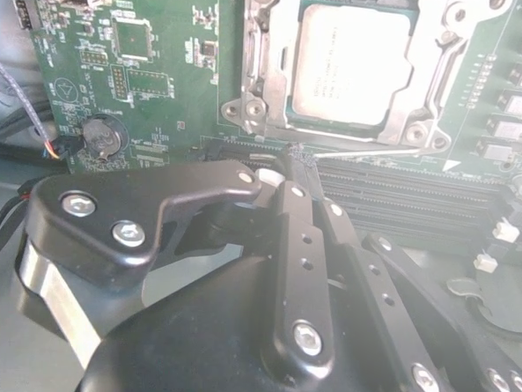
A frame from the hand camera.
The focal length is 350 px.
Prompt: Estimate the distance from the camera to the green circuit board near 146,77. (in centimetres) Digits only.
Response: 16.0

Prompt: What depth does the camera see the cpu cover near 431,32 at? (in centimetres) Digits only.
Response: 12.2

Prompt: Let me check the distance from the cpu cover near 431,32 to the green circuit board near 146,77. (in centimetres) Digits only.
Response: 12.0

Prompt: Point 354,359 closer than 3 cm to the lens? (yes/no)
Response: no

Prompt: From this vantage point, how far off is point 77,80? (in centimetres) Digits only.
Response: 16.8

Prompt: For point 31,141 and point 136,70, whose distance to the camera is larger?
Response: point 31,141

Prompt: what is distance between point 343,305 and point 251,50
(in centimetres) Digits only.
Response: 10.3

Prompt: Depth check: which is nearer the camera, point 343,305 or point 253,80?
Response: point 343,305

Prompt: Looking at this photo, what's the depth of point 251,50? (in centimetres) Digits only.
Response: 13.8

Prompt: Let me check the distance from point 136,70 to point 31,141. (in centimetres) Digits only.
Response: 10.4

